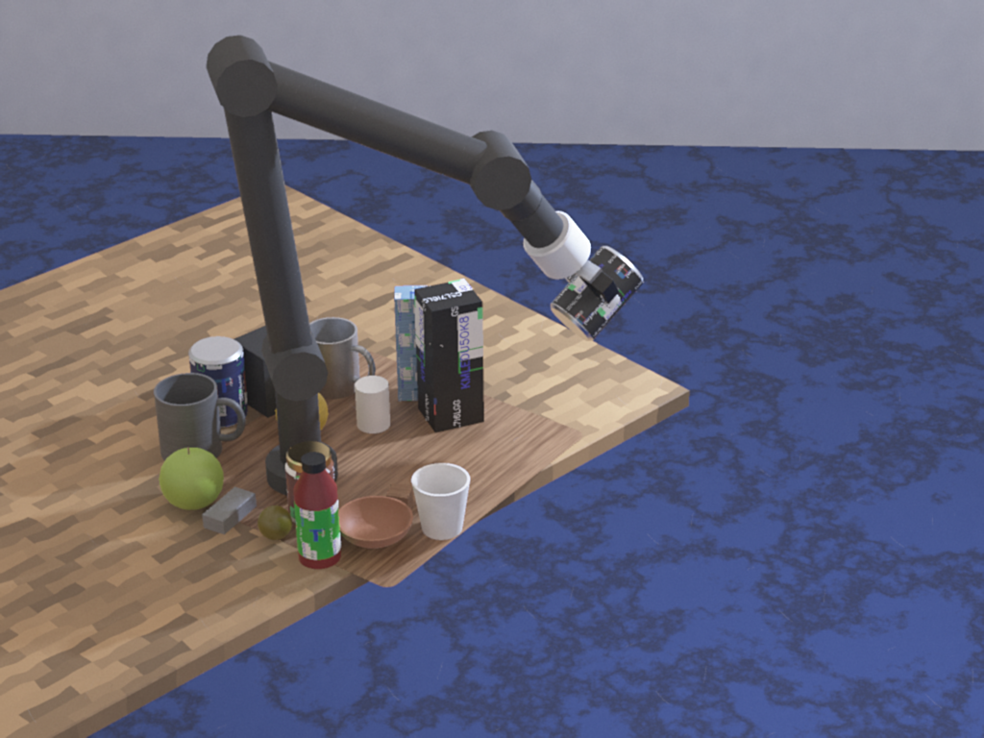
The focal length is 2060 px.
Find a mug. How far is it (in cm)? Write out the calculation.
Location: (340, 356)
Endpoints: (338, 318), (349, 395)
Apparent span = sqrt((349 - 338)^2 + (395 - 318)^2) = 78 px
Real span ≈ 11.2 cm
Depth = focal length * real span / apparent span = 2060 * 11.2 / 78 = 295.8 cm
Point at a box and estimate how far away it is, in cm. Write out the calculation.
Location: (450, 355)
Endpoints: (447, 282), (452, 429)
Apparent span = sqrt((452 - 447)^2 + (429 - 282)^2) = 147 px
Real span ≈ 20.7 cm
Depth = focal length * real span / apparent span = 2060 * 20.7 / 147 = 290.1 cm
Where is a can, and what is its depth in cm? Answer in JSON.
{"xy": [223, 372], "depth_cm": 282.1}
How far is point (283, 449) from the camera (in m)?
2.714
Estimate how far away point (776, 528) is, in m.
4.230
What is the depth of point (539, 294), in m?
5.080
